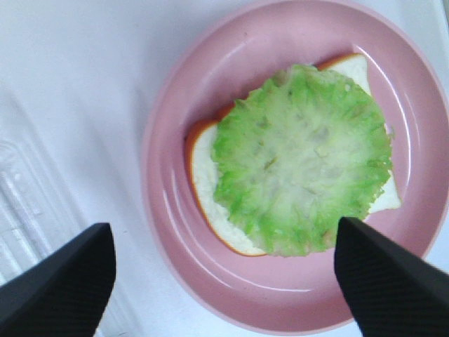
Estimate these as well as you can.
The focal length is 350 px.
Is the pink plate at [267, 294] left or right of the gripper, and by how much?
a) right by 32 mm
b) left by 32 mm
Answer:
a
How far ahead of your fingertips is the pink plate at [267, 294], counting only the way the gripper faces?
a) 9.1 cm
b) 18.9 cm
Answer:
a
